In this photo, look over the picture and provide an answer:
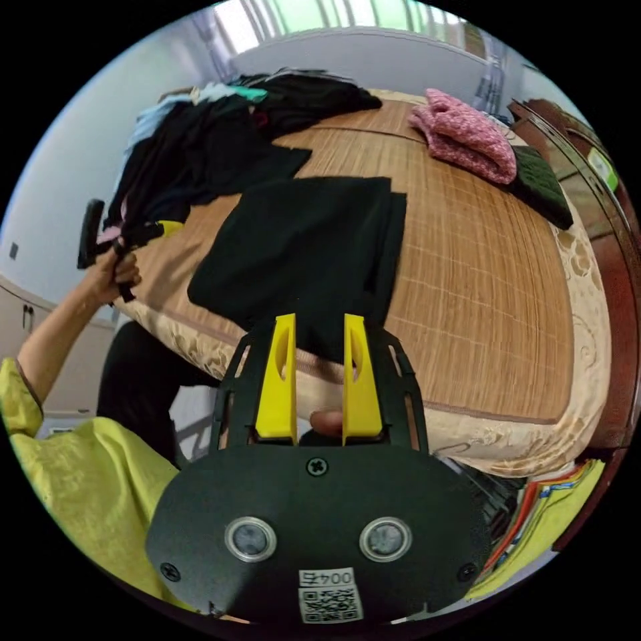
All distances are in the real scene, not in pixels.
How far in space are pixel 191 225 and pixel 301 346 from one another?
0.438 m

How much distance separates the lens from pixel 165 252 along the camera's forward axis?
1.195 feet

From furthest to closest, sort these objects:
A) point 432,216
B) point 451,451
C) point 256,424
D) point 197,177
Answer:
point 197,177 → point 432,216 → point 451,451 → point 256,424

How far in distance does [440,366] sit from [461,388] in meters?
0.049

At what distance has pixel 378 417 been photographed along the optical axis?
0.064m

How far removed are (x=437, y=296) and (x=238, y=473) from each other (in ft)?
0.987

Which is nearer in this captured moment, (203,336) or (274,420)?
(274,420)

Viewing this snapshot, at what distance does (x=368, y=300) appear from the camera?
0.806 ft

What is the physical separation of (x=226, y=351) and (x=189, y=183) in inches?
19.99

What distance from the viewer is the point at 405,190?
30.3cm

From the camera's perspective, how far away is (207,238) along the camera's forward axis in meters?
0.345

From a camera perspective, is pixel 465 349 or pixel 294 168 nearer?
pixel 465 349

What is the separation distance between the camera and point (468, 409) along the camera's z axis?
0.664ft

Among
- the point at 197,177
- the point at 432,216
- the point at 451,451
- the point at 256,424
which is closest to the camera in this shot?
the point at 256,424

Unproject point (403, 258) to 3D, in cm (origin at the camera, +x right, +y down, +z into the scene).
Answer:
(13.2, -10.7, 26.8)

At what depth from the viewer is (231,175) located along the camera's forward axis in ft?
1.181

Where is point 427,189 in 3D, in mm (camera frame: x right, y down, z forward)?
(230, -291, 298)

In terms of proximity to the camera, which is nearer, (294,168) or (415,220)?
(415,220)

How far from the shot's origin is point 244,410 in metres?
0.065

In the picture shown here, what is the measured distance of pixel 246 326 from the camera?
271mm

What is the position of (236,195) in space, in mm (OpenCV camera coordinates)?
(-212, -323, 369)

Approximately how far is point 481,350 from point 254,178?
0.584 meters
